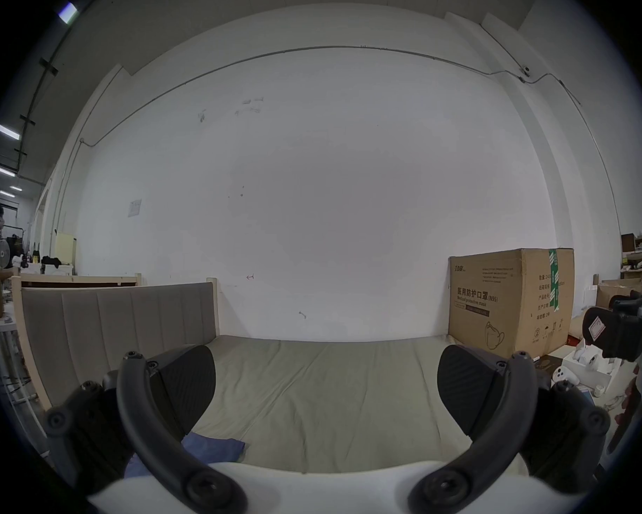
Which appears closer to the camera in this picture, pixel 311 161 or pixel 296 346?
pixel 296 346

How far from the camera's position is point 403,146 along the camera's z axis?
1.16 metres

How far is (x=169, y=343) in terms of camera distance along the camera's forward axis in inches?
27.84

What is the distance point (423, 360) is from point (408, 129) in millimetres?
1474

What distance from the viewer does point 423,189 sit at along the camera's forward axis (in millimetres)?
1132

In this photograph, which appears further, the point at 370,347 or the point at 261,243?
the point at 261,243

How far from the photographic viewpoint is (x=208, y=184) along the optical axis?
4.177ft

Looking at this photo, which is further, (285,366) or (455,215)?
(455,215)

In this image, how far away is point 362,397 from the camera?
54.3cm

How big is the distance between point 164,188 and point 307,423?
1.91 metres

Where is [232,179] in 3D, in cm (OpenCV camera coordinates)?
(-63.2, -54.2, 125.6)

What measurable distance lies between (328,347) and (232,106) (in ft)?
6.63

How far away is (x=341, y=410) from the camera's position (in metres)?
0.48

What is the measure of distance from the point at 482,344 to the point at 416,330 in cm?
43.9

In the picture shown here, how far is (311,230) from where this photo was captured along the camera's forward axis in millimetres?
1184

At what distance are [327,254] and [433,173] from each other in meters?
0.91

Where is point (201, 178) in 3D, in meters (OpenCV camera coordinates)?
(-0.926, -0.598, 1.284)

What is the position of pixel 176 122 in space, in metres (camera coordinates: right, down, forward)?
(-1.503, -1.376, 1.380)

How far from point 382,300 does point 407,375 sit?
0.52 meters

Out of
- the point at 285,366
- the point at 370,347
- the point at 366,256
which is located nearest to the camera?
the point at 285,366

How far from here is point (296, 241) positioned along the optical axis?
1.19m

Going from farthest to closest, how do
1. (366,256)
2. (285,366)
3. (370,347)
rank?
1. (366,256)
2. (370,347)
3. (285,366)

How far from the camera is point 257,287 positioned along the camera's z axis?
1192 millimetres
